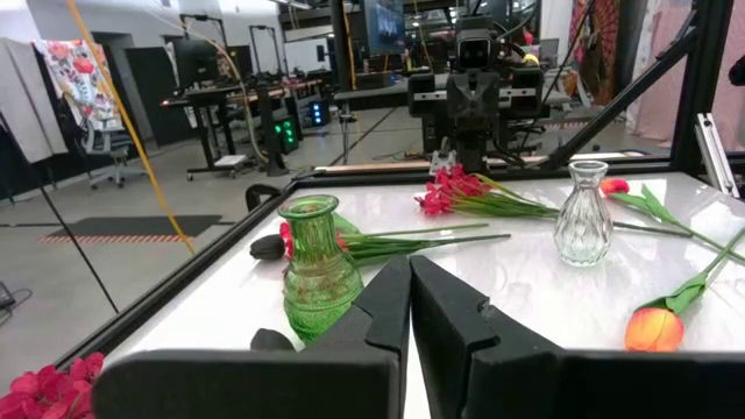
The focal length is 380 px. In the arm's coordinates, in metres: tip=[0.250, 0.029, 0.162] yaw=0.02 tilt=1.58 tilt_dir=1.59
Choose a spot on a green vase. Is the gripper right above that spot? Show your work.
Green vase: at (321, 275)
Where the gripper would land: below the image
Offset right in the image ≈ -0.064 m
Offset up in the image ≈ 0.176 m
Image right, in the arm's axes = (cos(yaw), sin(yaw)) = (cos(0.02), sin(0.02)) = (1.000, 0.020)
Image up, in the arm's axes = (-sin(yaw), cos(yaw)) = (-0.020, 1.000)
Move = offset right × image right + offset up × image up = -0.064 × (1.000, 0.020) + 0.176 × (-0.020, 1.000) = (-0.068, 0.175) m
New position = tip + move = (0.250, 0.029) + (-0.068, 0.175) = (0.182, 0.204) m
Length of the move = √((-0.068)² + 0.175²) = 0.188 m
Lined up (within 0.02 m)? 0.188 ≥ 0.02, so no
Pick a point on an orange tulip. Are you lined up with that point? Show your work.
Orange tulip: at (655, 329)
Where the gripper would land: below the image
Offset right in the image ≈ 0.189 m
Offset up in the image ≈ 0.142 m
Image right, in the arm's axes = (cos(yaw), sin(yaw)) = (cos(0.02), sin(0.02)) = (1.000, 0.020)
Image up, in the arm's axes = (-sin(yaw), cos(yaw)) = (-0.020, 1.000)
Move = offset right × image right + offset up × image up = 0.189 × (1.000, 0.020) + 0.142 × (-0.020, 1.000) = (0.186, 0.146) m
New position = tip + move = (0.250, 0.029) + (0.186, 0.146) = (0.436, 0.175) m
Length of the move = √(0.186² + 0.146²) = 0.236 m
Lined up (within 0.02 m)? 0.236 ≥ 0.02, so no
